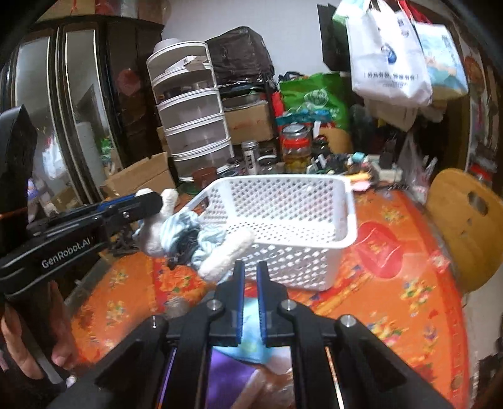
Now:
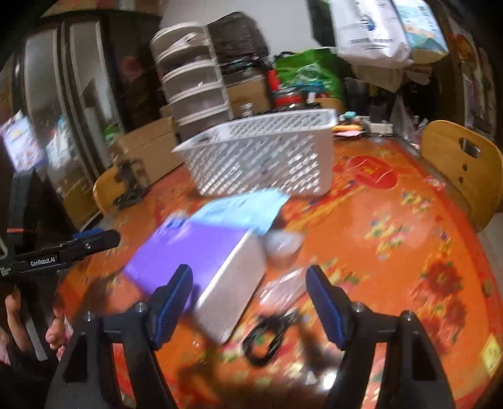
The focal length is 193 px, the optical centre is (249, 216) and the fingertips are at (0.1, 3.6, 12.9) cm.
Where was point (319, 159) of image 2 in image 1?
[328, 267]
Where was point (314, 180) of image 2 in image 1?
[320, 281]
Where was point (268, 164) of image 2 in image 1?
[274, 265]
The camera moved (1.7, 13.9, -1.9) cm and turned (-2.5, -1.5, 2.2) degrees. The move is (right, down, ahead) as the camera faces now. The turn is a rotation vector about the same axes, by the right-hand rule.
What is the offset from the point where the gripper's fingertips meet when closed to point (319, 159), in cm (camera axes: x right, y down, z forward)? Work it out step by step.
In image 1: (328, 267)
Lens distortion: too large to triangulate
Estimated depth ≈ 26.2 cm
Right of the camera ≈ 10.3 cm
Down from the camera ≈ -8.3 cm
From the fingertips = (right, down, depth) − fingertips = (10.3, -8.3, 26.2) − (0.1, 3.6, 12.9) = (10.2, -11.9, 13.3) cm
Between the fingers? no
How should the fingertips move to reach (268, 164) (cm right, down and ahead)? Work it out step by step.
In image 1: (274, 265)
Lens distortion: small
Corrected for the turn = (274, 265) rotated by (2.5, 1.5, -2.2) degrees = (281, 255)
Disparity in y = 255 − 164 = 91 px
Pixels from centre = 255 − 216 = 39 px
Depth = (focal length × move down − pixels from centre × move ahead) ÷ disparity = (193 × 13.9 − 39 × (-1.9)) ÷ 91 = (2682.7 − (-74.1)) ÷ 91 = 2756.8 ÷ 91 = 30.3 cm
Right of the camera ≈ 3.1 cm
Down from the camera ≈ -8.3 cm
From the fingertips = (right, down, depth) − fingertips = (3.1, -8.3, 30.3) − (0.1, 3.6, 12.9) = (3.0, -11.9, 17.4) cm
Between the fingers? no
